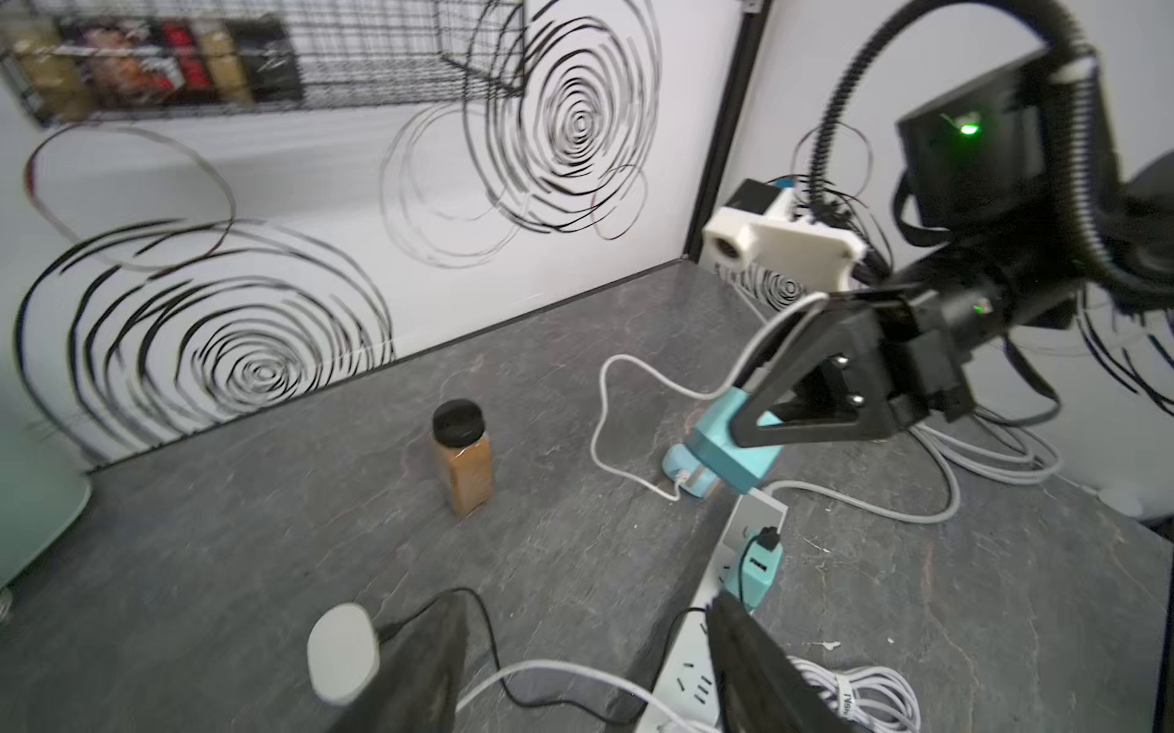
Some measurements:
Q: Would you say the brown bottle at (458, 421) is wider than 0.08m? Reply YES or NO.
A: NO
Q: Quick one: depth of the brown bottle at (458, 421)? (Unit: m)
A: 0.345m
